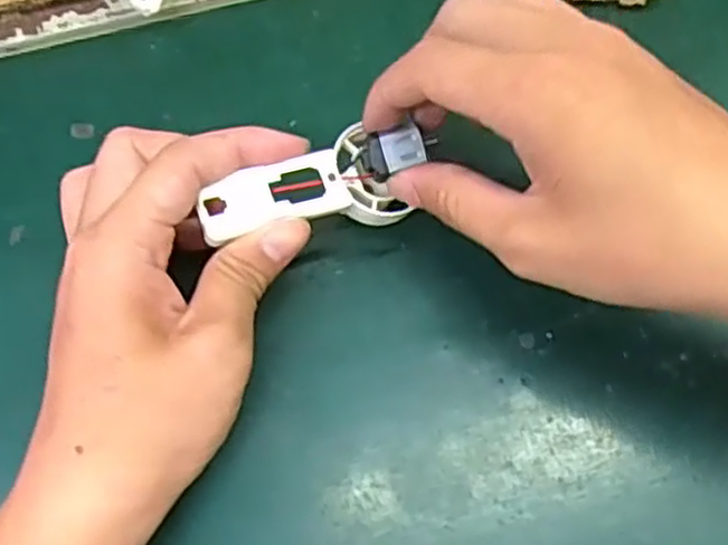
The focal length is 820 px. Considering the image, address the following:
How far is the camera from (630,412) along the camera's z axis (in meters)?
0.325

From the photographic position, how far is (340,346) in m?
0.335

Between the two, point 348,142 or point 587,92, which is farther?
point 348,142

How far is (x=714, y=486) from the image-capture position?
0.314 metres

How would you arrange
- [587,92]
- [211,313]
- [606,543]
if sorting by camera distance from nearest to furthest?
1. [587,92]
2. [211,313]
3. [606,543]

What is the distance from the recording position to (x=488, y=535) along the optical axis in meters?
0.309

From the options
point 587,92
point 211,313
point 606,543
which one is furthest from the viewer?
point 606,543

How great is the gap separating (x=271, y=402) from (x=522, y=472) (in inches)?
4.00

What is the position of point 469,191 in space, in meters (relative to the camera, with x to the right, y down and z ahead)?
(0.037, -0.028, 0.287)

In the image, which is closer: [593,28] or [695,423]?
[593,28]

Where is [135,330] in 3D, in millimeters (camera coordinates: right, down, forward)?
(-71, 18, 253)

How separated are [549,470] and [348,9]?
0.753 feet

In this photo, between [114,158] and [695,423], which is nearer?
[114,158]

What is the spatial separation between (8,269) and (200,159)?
12.4cm

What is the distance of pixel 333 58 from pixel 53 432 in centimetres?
21.5

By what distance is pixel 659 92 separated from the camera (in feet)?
0.810

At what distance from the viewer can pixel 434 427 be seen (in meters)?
0.325

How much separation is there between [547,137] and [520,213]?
3.2cm

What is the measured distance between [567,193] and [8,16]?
0.290 metres

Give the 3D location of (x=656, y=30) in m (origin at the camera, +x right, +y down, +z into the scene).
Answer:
(0.137, -0.113, 0.387)

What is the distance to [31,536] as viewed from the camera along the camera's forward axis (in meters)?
0.244

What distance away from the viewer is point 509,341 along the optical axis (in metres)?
0.336

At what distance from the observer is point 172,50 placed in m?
0.384
